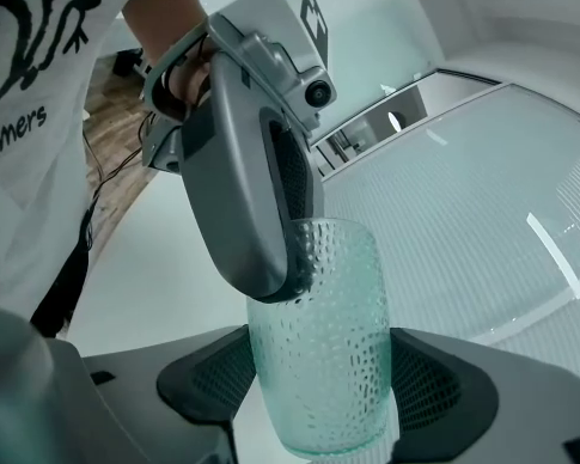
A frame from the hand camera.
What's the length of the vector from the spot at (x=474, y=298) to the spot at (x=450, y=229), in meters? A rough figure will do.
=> Just about 0.25 m.
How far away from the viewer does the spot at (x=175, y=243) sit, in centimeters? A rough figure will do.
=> 41 cm from the camera.
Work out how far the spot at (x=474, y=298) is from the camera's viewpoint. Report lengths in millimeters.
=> Approximately 325 mm.
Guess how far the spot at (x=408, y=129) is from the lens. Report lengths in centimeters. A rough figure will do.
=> 86 cm, roughly.
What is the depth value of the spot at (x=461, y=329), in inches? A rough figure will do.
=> I'd estimate 12 in.
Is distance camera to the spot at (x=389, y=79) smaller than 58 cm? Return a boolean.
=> False
